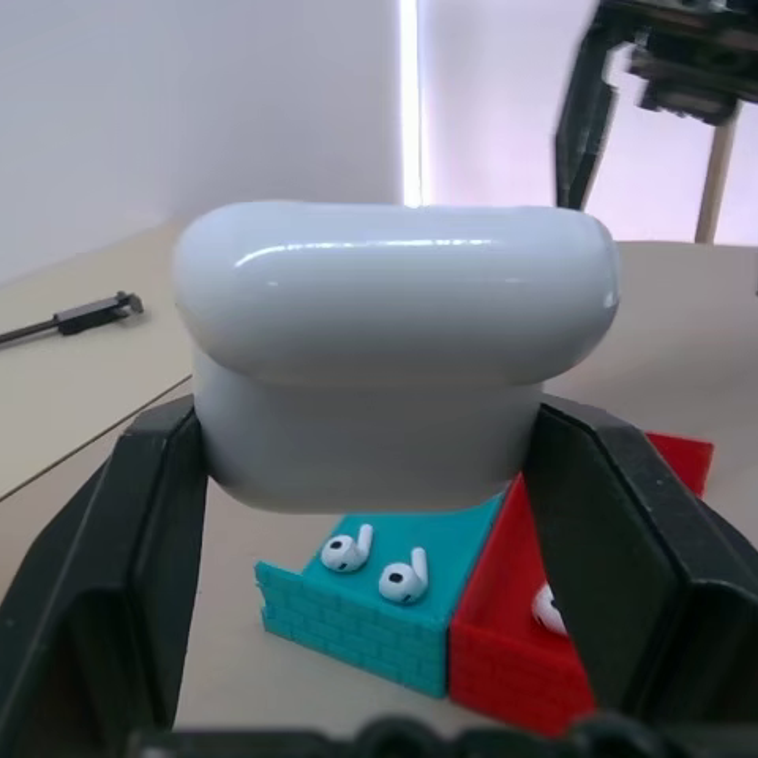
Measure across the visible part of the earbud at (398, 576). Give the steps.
Real span: about 1.8 cm
Opposite edges: (381, 576), (427, 576)
Span in pixels = 427 - 381 = 46 px
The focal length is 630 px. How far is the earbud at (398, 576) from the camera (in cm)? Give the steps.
Distance from the camera = focal length * real span / span in pixels = 630 * 1.8 / 46 = 24.7 cm
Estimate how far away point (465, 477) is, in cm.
9.1
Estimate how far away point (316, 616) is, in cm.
22.2
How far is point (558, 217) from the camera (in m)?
0.074
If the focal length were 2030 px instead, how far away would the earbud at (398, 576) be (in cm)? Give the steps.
Distance from the camera = focal length * real span / span in pixels = 2030 * 1.8 / 46 = 79.4 cm
